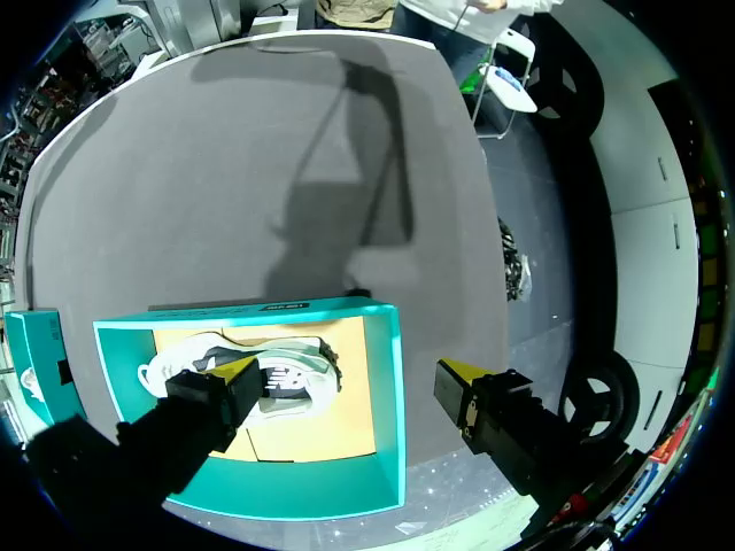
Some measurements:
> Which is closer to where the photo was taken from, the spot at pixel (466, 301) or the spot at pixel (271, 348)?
I'd say the spot at pixel (271, 348).
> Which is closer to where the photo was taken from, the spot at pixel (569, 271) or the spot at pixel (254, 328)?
I'd say the spot at pixel (254, 328).
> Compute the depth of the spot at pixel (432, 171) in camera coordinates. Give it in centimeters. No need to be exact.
Close to 39 centimetres.
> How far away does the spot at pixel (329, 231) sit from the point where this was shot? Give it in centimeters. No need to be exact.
Maybe 35 centimetres.
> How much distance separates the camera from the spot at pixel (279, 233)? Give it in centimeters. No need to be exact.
Somewhere near 34 centimetres.
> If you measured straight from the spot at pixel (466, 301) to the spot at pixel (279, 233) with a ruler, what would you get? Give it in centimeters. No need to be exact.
Best guess: 32 centimetres.
